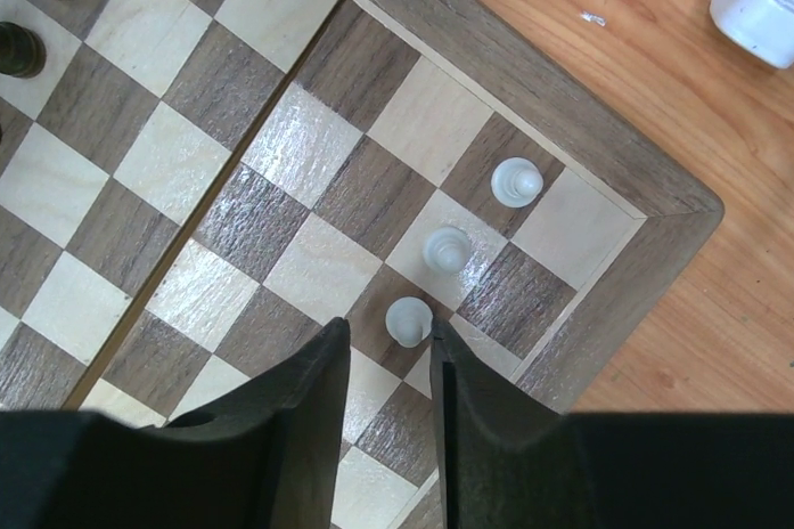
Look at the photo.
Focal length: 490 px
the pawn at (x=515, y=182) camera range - 0.16 metres.
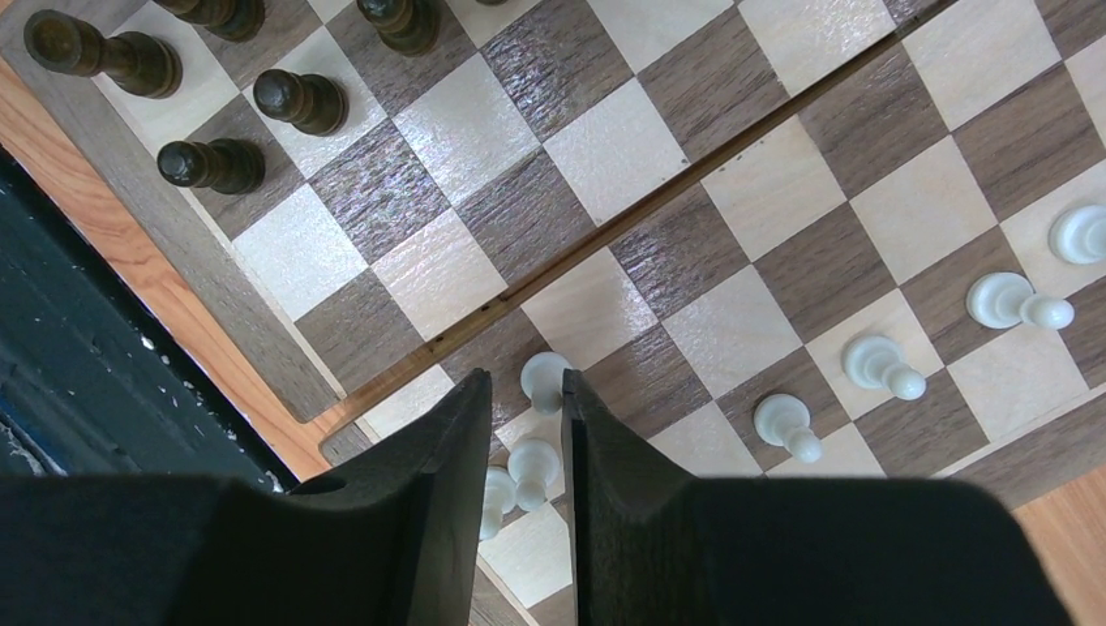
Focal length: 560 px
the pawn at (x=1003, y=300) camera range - 0.15 metres.
